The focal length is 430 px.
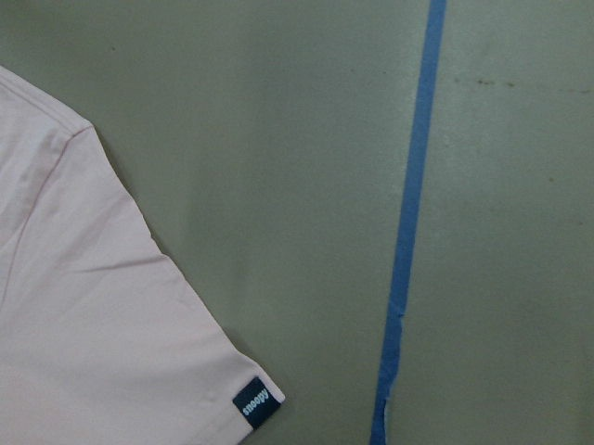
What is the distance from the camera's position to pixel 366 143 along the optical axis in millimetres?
264

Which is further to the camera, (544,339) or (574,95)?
(574,95)

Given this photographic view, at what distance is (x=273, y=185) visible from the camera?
26.5 cm

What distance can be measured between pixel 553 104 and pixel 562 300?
0.12 meters

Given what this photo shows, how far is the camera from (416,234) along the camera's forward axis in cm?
24.8

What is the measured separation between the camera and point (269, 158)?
0.883 feet

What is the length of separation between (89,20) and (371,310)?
0.28 m

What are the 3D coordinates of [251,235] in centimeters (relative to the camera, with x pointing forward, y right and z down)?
(26.0, -2.9, 0.8)

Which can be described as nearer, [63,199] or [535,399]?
[535,399]

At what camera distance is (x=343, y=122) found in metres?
0.27

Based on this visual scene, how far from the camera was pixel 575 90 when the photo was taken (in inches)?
10.08

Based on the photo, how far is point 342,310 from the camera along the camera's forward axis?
0.24 metres

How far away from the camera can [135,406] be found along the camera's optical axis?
9.65 inches

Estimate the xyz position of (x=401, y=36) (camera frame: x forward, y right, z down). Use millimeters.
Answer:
(277, 67, -119)

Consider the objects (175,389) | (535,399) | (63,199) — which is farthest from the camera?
(63,199)

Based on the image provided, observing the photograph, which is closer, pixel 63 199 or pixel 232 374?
pixel 232 374

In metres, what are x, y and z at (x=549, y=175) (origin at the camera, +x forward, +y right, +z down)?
(0.247, 0.145, -0.026)

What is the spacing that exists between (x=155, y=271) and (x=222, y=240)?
0.04 m

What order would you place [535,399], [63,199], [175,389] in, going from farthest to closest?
[63,199]
[175,389]
[535,399]

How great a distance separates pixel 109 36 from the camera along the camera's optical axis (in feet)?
0.99

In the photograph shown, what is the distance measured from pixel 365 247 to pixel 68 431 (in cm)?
20.2

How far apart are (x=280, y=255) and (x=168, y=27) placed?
0.18 meters

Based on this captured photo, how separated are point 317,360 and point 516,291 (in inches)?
4.56
